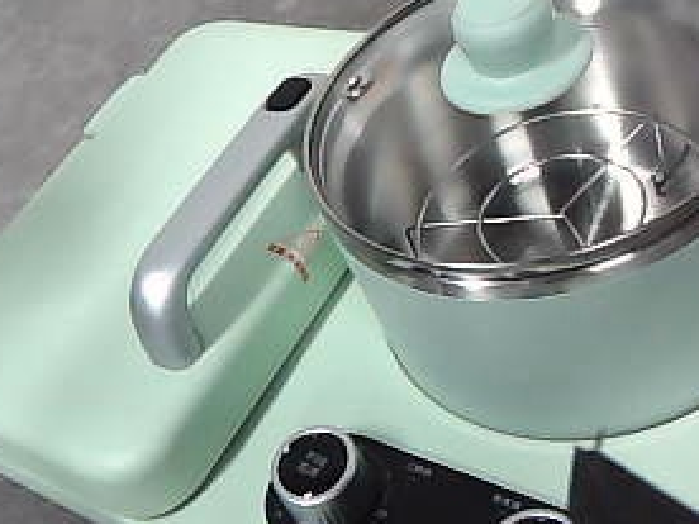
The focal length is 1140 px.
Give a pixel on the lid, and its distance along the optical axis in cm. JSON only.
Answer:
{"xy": [548, 110], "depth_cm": 40.6}

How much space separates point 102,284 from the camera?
19.04 inches

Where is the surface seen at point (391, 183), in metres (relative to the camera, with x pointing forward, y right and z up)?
(0.420, 0.015, 0.029)

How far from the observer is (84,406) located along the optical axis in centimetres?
44.2

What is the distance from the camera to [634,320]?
0.36 metres

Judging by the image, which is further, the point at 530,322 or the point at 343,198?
the point at 343,198

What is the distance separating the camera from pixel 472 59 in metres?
0.37

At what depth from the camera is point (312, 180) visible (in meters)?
0.39

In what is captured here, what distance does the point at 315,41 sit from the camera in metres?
0.55

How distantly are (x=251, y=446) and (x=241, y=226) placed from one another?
8.7 centimetres

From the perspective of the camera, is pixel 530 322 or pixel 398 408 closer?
pixel 530 322

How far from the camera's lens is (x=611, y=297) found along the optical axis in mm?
349

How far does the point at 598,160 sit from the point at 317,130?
0.352 feet

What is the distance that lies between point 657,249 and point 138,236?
23.9 centimetres

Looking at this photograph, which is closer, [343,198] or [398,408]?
[343,198]

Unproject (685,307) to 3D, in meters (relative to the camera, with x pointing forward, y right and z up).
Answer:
(0.361, 0.101, -0.014)

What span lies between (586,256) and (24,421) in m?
0.23

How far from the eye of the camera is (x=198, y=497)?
437mm
